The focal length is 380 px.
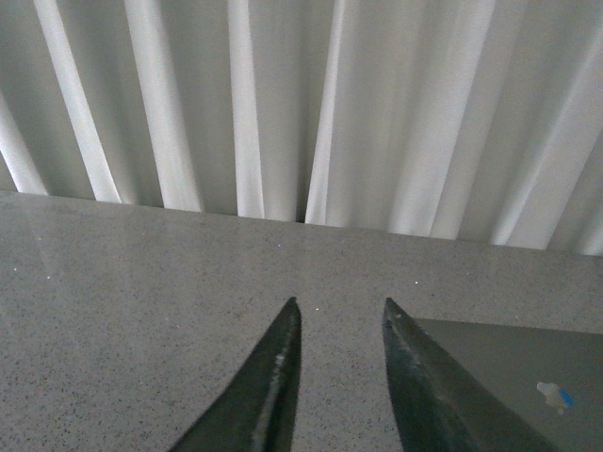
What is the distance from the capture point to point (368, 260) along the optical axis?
0.611 metres

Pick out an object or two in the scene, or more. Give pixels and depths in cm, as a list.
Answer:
- laptop (528,368): 43.4 cm

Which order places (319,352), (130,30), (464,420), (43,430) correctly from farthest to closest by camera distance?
1. (130,30)
2. (319,352)
3. (43,430)
4. (464,420)

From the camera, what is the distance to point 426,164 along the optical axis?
0.604m

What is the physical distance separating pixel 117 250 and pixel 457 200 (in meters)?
0.564

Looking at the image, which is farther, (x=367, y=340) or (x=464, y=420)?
(x=367, y=340)

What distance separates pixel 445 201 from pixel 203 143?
423mm

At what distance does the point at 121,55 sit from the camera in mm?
586

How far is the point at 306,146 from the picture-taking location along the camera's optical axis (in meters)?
0.645

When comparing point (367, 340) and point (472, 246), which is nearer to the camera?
point (367, 340)

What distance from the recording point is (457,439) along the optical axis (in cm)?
6.1

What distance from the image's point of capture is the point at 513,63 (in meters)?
0.520

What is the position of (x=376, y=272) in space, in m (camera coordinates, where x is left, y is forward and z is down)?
(-0.116, 0.583, 0.062)

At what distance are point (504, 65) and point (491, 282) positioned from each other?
31.4 cm

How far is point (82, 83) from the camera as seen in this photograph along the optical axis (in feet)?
1.901

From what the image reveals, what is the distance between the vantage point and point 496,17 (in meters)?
0.471

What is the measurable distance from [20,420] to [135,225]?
1.188ft

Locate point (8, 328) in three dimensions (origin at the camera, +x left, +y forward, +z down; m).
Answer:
(0.354, 0.449, 0.116)
